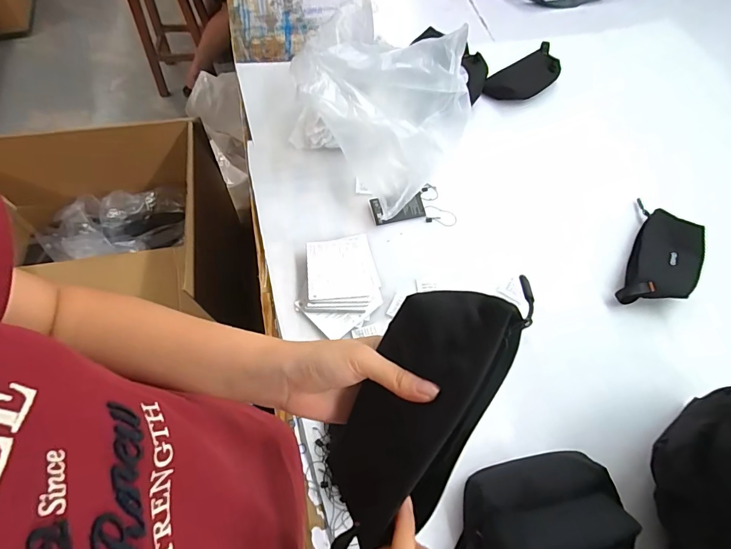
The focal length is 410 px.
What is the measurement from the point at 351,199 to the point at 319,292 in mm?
209

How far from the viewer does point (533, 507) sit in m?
0.455

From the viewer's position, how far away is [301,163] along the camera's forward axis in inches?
29.28

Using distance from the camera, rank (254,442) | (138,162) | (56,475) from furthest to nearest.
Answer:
(138,162), (254,442), (56,475)

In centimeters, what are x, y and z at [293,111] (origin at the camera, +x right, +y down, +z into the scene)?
(-14.1, -31.5, 79.4)

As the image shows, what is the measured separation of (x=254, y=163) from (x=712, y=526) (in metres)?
0.791

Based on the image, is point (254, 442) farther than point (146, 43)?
No

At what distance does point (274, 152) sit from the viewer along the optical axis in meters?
0.759

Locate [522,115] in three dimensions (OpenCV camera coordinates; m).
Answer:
(0.324, -0.329, 0.847)

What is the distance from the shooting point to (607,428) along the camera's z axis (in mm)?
563

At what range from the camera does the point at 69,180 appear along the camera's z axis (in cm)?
105.2

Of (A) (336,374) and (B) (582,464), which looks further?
(B) (582,464)

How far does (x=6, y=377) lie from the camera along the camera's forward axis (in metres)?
0.178

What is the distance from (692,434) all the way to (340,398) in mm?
408

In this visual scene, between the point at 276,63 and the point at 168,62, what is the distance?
1.237 m

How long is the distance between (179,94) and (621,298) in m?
1.911

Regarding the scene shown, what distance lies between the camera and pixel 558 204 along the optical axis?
748 mm

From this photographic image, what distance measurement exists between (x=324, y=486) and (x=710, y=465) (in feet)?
1.338

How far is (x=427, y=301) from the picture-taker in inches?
11.27

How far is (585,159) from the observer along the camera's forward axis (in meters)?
0.797

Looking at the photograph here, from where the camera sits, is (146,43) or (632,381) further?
(146,43)

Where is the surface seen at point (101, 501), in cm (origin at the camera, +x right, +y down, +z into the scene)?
(-12.4, 10.6, 19.2)

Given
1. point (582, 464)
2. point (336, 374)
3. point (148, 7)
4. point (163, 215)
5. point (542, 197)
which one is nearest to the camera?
point (336, 374)
